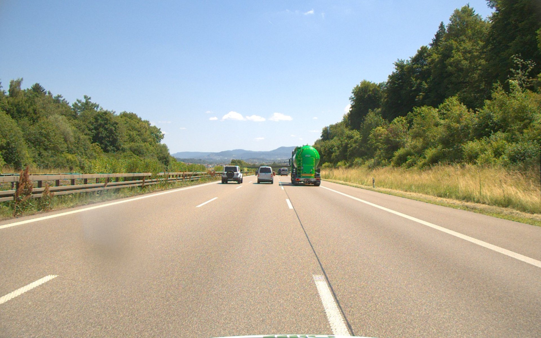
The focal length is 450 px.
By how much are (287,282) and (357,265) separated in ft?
5.16

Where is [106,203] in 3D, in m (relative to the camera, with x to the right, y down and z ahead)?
(-6.82, 1.44, 18.43)

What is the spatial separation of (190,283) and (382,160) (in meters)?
51.9

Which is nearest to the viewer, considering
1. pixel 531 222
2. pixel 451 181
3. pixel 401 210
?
pixel 531 222

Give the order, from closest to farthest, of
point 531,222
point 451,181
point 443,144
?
point 531,222 < point 451,181 < point 443,144

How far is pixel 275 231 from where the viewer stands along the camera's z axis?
10.9 meters

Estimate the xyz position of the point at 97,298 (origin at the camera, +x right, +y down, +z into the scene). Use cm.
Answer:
(-203, 145, 520)

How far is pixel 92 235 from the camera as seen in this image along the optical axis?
32.5ft

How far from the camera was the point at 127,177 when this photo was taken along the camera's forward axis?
26014 millimetres

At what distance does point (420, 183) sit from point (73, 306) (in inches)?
1191

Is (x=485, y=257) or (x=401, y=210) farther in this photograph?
(x=401, y=210)

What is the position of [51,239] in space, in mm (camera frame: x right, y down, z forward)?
(-4578, 1436, 9347)

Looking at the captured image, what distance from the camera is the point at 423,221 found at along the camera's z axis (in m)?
13.3

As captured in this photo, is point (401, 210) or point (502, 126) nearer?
point (401, 210)

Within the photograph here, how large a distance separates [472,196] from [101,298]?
2192 centimetres

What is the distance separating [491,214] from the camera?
1613 cm

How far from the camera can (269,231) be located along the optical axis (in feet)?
35.9

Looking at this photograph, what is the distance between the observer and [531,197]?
18.1m

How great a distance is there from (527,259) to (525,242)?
7.05 feet

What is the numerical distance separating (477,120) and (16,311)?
3545 cm

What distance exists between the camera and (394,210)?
17.2m

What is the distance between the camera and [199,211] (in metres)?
15.5
